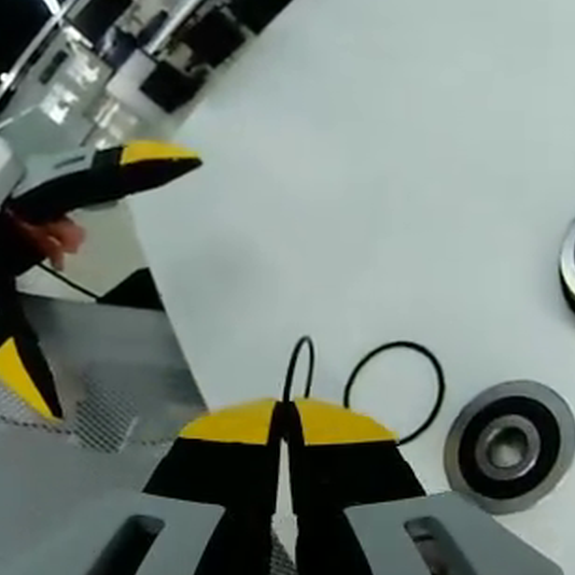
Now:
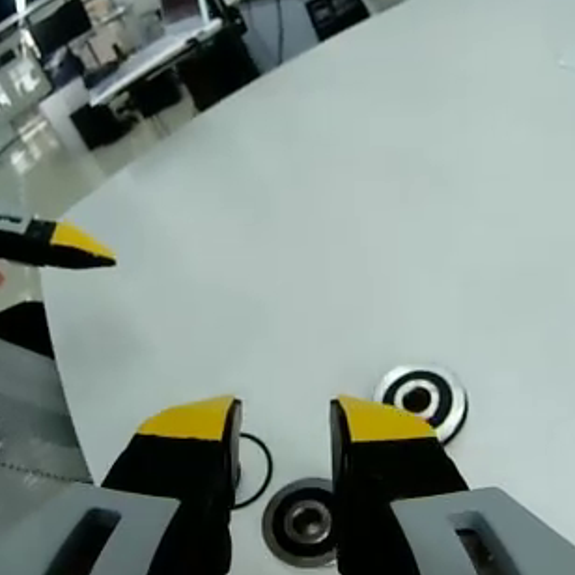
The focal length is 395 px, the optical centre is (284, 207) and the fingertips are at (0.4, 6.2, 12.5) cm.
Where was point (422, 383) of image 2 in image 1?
out of view
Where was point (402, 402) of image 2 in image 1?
out of view
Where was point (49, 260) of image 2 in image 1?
[128, 188]
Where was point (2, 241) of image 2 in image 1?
[70, 187]
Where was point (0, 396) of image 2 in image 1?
[106, 365]
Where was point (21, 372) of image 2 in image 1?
[127, 333]
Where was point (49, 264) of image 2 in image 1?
[129, 192]
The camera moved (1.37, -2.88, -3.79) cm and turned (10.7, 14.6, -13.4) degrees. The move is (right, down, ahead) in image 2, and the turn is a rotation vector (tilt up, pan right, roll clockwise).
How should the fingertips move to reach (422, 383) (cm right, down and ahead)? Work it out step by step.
In image 1: out of view, so can't triangulate
Depth by eye: about 15.0 cm
Right of the camera: about 5.9 cm
Down from the camera: about 7.5 cm
From the fingertips = (right, down, depth) - fingertips = (5.9, 7.5, 15.0) - (0.4, 6.2, 12.5) = (5.5, 1.3, 2.5) cm
Between the fingers? no
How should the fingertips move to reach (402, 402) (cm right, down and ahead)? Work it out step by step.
In image 1: out of view, so can't triangulate
Depth by eye: about 14.8 cm
Right of the camera: about 5.0 cm
Down from the camera: about 8.3 cm
From the fingertips = (right, down, depth) - fingertips = (5.0, 8.3, 14.8) - (0.4, 6.2, 12.5) = (4.6, 2.1, 2.3) cm
Between the fingers? no
